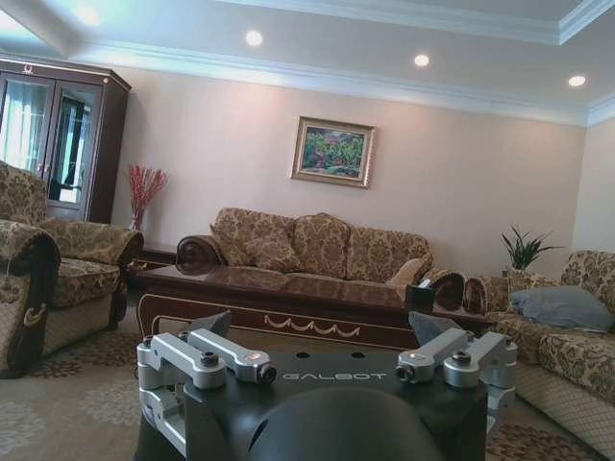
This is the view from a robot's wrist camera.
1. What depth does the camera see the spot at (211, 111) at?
It's about 3882mm away.
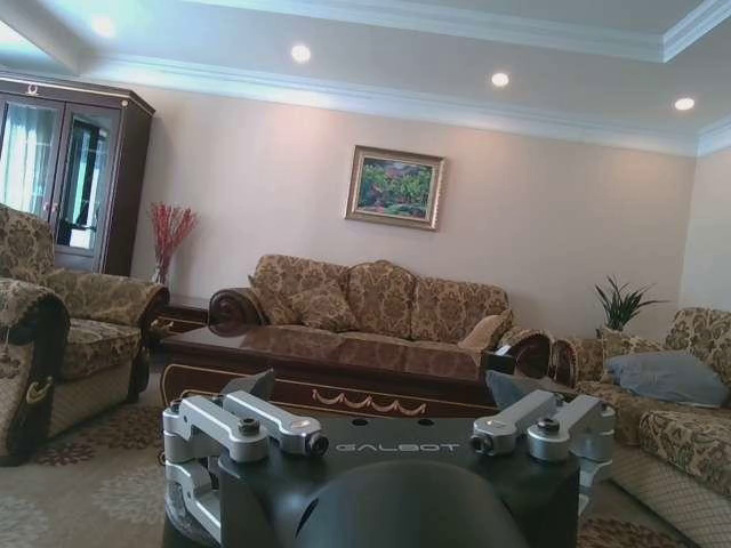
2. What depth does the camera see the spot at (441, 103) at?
It's about 3879mm away.
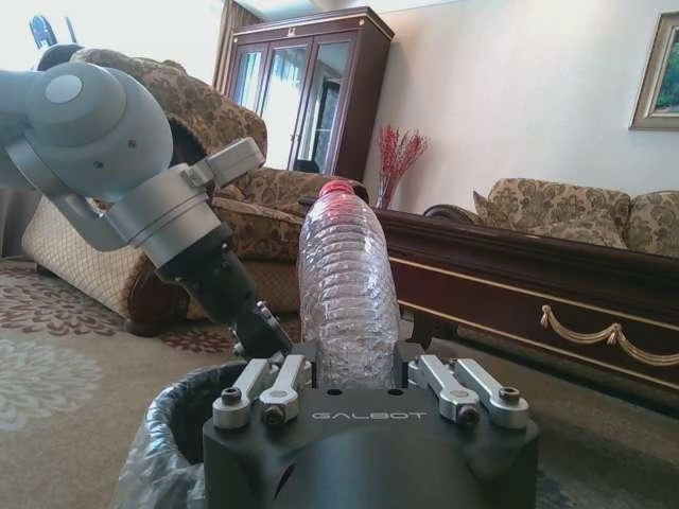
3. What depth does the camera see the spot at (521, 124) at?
It's about 2791mm away.
